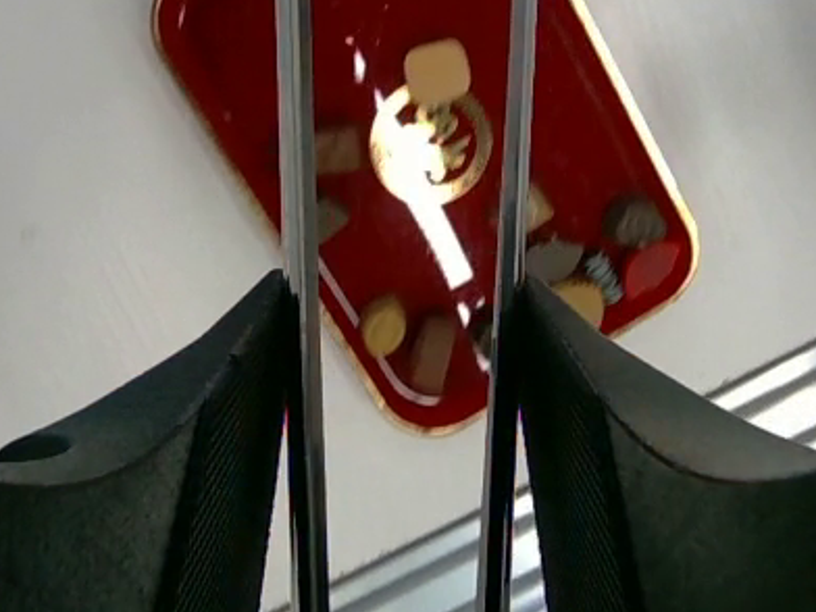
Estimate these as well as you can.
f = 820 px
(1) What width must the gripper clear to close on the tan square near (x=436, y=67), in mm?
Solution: The tan square near (x=436, y=67) measures 29 millimetres across.
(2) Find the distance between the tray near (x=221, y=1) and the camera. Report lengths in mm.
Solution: Looking through the camera, the tray near (x=221, y=1) is about 356 millimetres away.
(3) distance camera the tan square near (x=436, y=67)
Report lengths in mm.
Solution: The tan square near (x=436, y=67) has a depth from the camera of 360 millimetres.
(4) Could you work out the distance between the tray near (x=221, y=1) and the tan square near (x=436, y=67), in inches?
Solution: The Euclidean distance from the tray near (x=221, y=1) to the tan square near (x=436, y=67) measures 3.9 inches.
